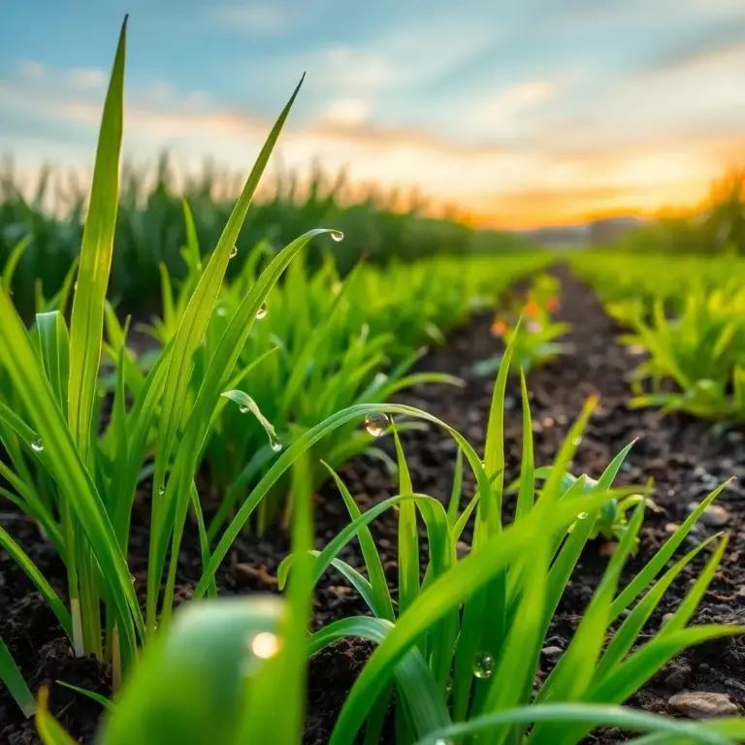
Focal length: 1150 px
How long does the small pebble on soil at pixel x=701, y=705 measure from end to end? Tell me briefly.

around 23 millimetres

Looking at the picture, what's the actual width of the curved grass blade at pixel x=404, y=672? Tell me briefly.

It measures about 9 millimetres.

